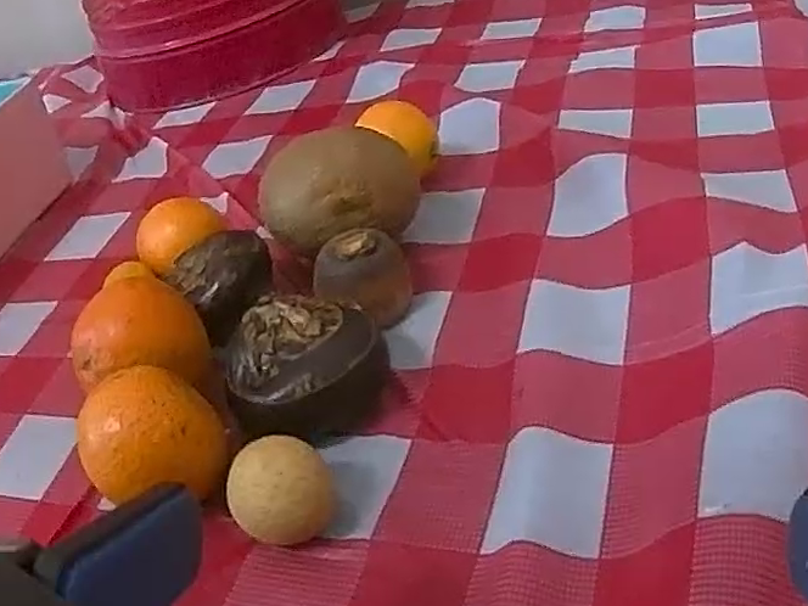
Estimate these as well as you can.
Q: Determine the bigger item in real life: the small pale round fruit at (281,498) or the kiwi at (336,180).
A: kiwi
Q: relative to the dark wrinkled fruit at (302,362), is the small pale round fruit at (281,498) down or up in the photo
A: down
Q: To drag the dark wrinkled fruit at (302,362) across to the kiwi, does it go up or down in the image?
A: up
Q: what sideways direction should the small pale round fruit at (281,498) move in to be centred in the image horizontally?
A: right
